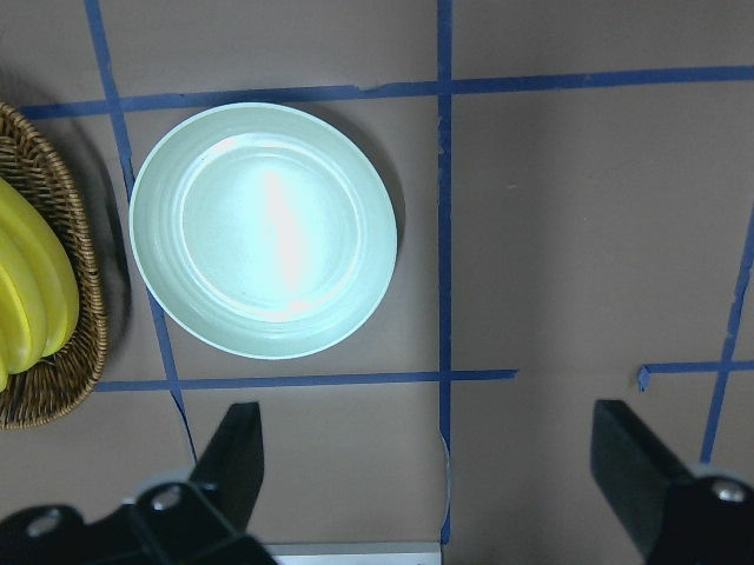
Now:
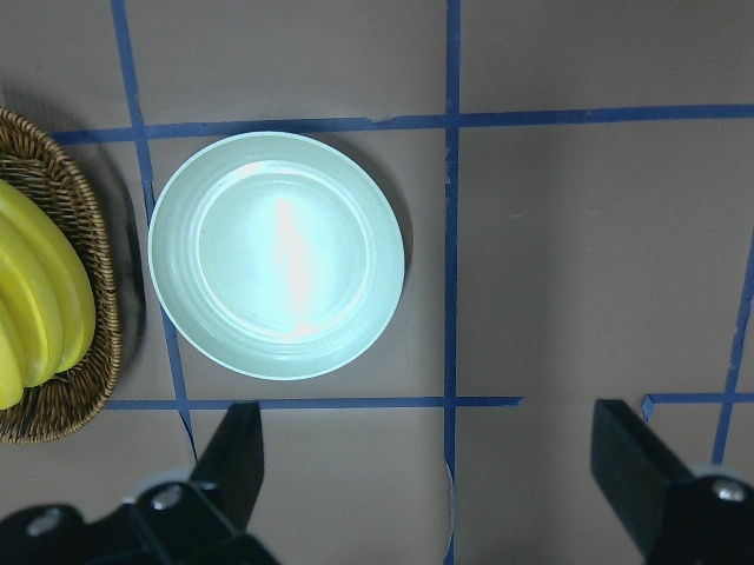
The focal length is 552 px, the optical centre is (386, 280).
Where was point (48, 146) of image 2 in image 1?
[18, 122]
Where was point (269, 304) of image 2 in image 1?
[258, 282]
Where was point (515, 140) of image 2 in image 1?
[510, 107]
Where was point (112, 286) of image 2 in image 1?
[94, 268]
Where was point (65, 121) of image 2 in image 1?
[35, 95]
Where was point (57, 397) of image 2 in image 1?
[44, 380]
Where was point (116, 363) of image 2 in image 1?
[102, 346]
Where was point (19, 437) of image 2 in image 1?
[8, 422]
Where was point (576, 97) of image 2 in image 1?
[574, 60]
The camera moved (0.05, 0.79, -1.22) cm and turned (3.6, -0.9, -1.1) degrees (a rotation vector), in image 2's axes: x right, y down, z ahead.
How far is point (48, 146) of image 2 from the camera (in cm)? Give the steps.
In image 1: (18, 122)
Lens distortion: small
Without the rotation = (18, 122) rotated by (-3.6, 0.9, 1.1) degrees = (39, 154)
Disparity in x = 39 - 48 = -9 px, too small to triangulate
Estimated depth: about 39.2 cm
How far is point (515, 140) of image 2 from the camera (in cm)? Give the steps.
In image 1: (510, 107)
Lens distortion: small
Without the rotation = (510, 107) rotated by (-3.6, 0.9, 1.1) degrees = (520, 146)
Disparity in y = 146 - 140 = 6 px, too small to triangulate
Estimated depth: about 41.1 cm
